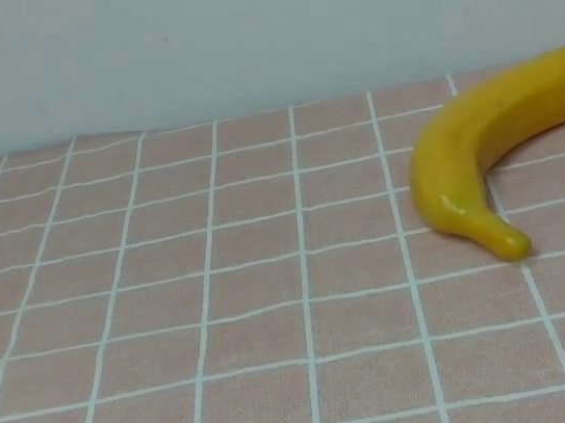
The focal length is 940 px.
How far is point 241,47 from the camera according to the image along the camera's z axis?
0.53 meters

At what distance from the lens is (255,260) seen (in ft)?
1.39

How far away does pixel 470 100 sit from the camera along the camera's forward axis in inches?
17.95

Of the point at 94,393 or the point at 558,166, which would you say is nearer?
the point at 94,393

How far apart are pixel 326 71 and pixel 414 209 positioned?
14.0 centimetres

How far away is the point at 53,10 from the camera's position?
1.690ft

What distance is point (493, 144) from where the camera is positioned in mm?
443

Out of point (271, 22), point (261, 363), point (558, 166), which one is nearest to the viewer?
point (261, 363)

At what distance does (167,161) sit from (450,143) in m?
0.16

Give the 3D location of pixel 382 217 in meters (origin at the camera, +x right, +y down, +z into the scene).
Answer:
(0.046, 0.003, 0.434)

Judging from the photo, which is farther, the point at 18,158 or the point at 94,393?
the point at 18,158

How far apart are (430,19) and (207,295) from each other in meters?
0.22

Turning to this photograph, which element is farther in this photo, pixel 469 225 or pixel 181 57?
pixel 181 57

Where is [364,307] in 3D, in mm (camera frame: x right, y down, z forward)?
(34, 39, 383)

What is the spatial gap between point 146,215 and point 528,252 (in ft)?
0.62

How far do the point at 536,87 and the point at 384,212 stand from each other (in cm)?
9.6

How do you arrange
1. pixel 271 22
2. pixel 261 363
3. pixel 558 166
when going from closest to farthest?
pixel 261 363 < pixel 558 166 < pixel 271 22

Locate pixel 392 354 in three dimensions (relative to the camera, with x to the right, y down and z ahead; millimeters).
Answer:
(42, 55, 356)

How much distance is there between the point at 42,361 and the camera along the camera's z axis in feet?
1.28

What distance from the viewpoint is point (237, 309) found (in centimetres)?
39.7

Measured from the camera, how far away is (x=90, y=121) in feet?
1.81

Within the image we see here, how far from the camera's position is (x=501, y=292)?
1.231 feet

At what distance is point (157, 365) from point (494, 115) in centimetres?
19.6
